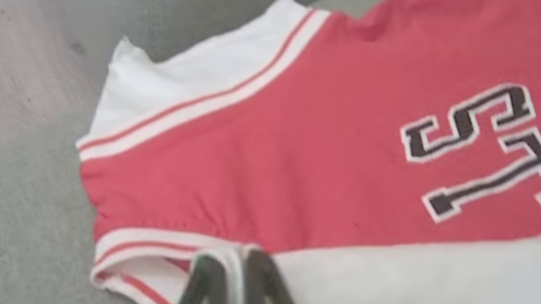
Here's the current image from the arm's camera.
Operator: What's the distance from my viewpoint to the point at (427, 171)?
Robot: Approximately 20.9 cm.
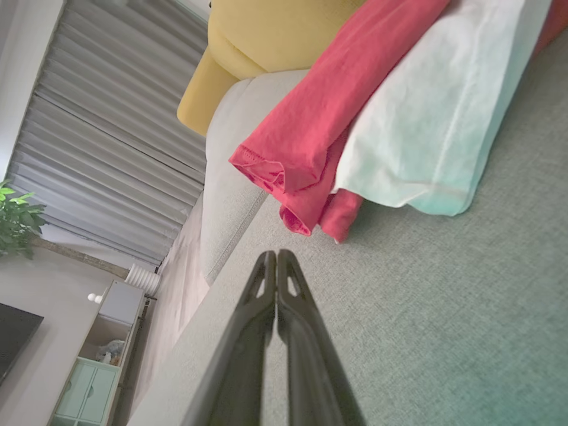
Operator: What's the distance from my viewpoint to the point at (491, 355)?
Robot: Approximately 11.0 cm.
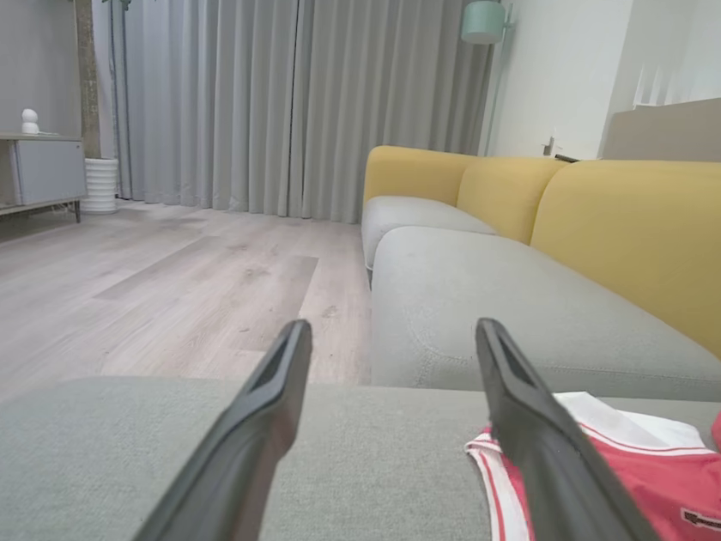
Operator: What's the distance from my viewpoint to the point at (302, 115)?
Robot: Approximately 347.1 cm.
